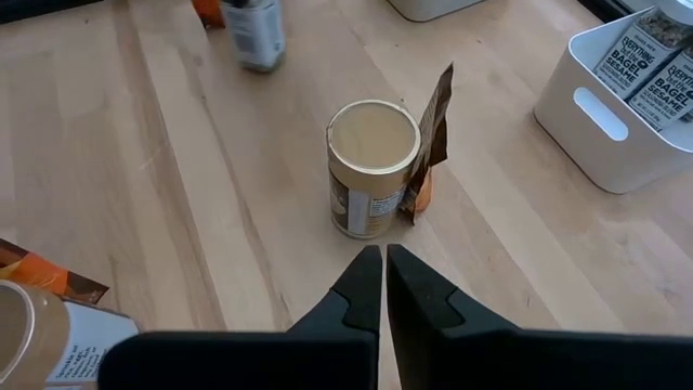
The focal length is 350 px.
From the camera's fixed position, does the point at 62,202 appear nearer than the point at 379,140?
No

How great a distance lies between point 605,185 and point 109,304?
439 millimetres

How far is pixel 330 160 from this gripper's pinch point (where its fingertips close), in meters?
0.126

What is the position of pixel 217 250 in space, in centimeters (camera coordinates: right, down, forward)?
(-11.1, 4.5, 29.5)

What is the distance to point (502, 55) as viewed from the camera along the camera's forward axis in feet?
1.351

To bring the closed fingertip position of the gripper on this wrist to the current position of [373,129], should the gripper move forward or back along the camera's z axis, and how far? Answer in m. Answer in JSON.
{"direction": "forward", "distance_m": 0.114}

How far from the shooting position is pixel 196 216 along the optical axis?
308mm

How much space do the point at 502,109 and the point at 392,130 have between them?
210mm

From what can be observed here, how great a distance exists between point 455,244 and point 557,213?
10.2 centimetres

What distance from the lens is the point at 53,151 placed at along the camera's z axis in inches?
13.24

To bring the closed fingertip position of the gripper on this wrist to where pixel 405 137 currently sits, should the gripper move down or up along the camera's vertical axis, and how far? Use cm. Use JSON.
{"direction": "up", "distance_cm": 5.6}

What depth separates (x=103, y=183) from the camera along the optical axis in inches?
12.65

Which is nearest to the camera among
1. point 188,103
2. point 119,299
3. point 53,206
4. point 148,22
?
point 119,299

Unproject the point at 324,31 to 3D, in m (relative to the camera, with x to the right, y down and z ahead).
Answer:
(-0.029, -0.200, 0.423)

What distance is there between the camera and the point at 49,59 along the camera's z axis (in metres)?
0.392

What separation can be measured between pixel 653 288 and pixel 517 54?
0.280 metres

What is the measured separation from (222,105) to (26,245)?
0.209 meters

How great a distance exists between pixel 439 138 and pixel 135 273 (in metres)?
0.259

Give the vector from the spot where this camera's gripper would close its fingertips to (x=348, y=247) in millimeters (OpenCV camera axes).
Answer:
(-11, 24, 189)

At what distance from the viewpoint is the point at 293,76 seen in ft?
1.275

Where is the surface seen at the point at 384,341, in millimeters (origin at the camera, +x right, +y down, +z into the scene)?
(28, 110, 266)

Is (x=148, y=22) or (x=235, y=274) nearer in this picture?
(x=235, y=274)

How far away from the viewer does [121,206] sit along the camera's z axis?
31.1 cm

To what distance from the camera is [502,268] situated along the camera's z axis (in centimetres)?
29.4

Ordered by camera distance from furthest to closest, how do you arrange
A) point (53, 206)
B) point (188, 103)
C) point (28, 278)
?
1. point (188, 103)
2. point (53, 206)
3. point (28, 278)

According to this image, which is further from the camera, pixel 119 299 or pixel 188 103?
pixel 188 103

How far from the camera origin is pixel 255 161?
33.6 cm
